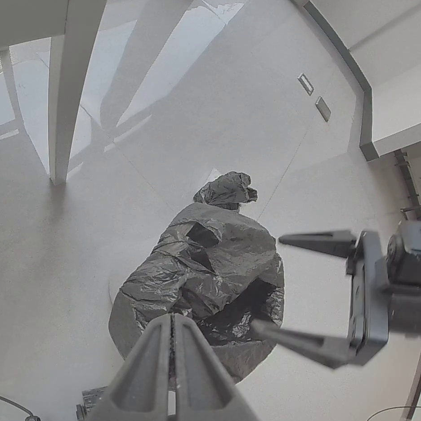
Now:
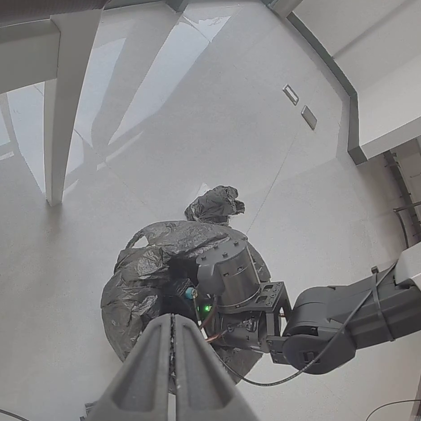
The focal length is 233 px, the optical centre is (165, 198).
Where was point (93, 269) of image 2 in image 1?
[96, 252]
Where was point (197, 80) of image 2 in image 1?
[211, 63]
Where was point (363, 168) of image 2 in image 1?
[374, 165]
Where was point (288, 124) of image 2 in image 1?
[302, 114]
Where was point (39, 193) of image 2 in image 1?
[44, 172]
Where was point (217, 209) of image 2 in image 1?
[229, 195]
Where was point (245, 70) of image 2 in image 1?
[261, 56]
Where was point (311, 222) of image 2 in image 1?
[321, 216]
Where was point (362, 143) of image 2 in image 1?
[375, 139]
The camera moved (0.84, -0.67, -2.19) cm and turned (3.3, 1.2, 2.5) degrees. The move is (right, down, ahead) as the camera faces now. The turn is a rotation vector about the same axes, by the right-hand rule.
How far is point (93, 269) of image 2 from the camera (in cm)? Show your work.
Same point in image 1: (96, 252)
Lens distortion: small
With the camera's turn undone = (96, 252) rotated by (-3.3, -1.2, -2.5) degrees = (92, 270)
Parallax in x = 92 − 93 = -1 px, too small to triangulate
Depth by eye ≈ 45.2 cm
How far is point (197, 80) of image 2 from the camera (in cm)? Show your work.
Same point in image 1: (211, 63)
Lens distortion: too large to triangulate
Depth by eye ≈ 78.1 cm
